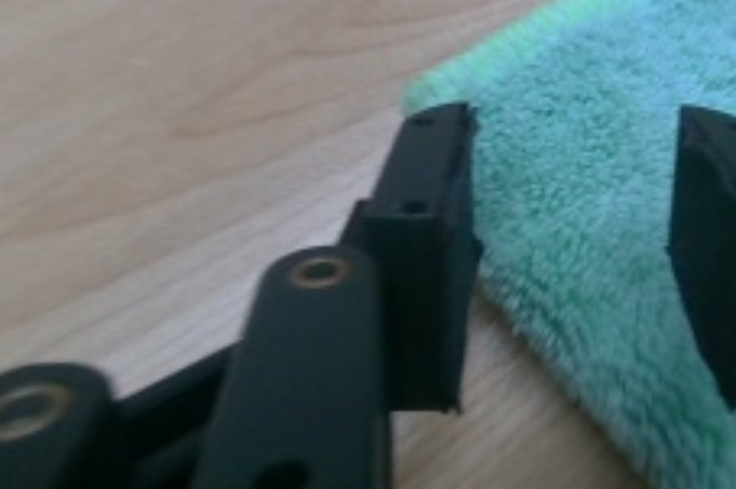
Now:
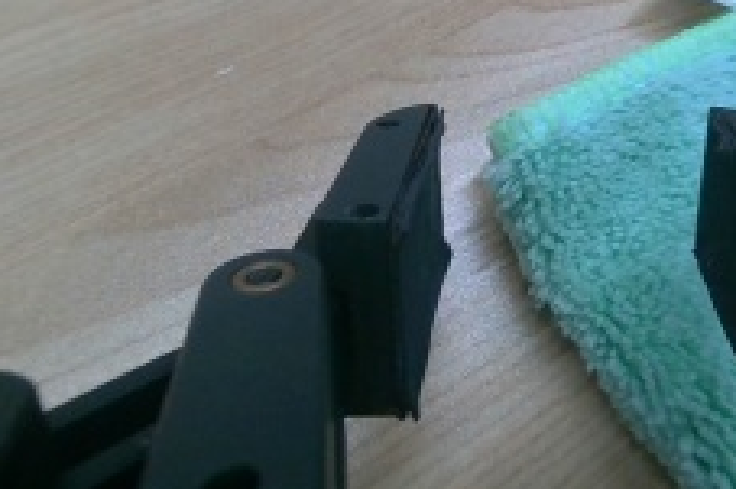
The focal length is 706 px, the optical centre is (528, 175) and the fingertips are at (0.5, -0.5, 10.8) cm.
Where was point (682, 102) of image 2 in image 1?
[598, 50]
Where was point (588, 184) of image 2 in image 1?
[501, 144]
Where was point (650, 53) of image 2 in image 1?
[564, 3]
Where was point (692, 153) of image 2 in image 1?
[609, 103]
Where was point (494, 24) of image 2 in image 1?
out of view
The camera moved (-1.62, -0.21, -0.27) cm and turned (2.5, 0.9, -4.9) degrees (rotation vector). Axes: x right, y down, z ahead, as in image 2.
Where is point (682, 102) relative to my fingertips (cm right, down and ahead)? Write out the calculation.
Same point in image 1: (598, 50)
Lens distortion: small
Corrected for the turn = (598, 50) rotated by (-2.5, -0.9, 4.9) degrees = (595, 88)
Shift in x = 595 - 682 = -87 px
Pixels from centre = 595 - 528 = 67 px
Depth = (focal length * move right - pixels from centre * move ahead) / shift = (706 * (-1.62) - 67 * (-0.27)) / (-87) = (-1143.72 - (-18.09)) / (-87) = -1125.63 / (-87) = 12.9 cm
Right of the camera = (x - centre x) * depth / focal length = (682 - 528) * 12.9 / 706 = 2.8 cm
Down from the camera = (y - centre y) * depth / focal length = (102 - 175) * 12.9 / 706 = -1.3 cm
From the fingertips = (right, down, depth) - fingertips = (2.8, -1.3, 12.9) - (0.5, -0.5, 10.8) = (2.3, -0.8, 2.1) cm
Would the fingertips close on that exact spot? no
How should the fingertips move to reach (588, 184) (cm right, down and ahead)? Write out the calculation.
Same point in image 1: (501, 144)
Lens distortion: small
Corrected for the turn = (501, 144) rotated by (-2.5, -0.9, 4.9) degrees = (491, 172)
Shift in x = 491 - 588 = -97 px
Pixels from centre = 491 - 528 = -37 px
Depth = (focal length * move right - pixels from centre * move ahead) / shift = (706 * (-1.62) - (-37) * (-0.27)) / (-97) = (-1143.72 - 9.99) / (-97) = -1153.71 / (-97) = 11.9 cm
Right of the camera = (x - centre x) * depth / focal length = (588 - 528) * 11.9 / 706 = 1.0 cm
Down from the camera = (y - centre y) * depth / focal length = (184 - 175) * 11.9 / 706 = 0.2 cm
From the fingertips = (right, down, depth) - fingertips = (1.0, 0.2, 11.9) - (0.5, -0.5, 10.8) = (0.5, 0.7, 1.1) cm
Would the fingertips close on that exact spot? maybe
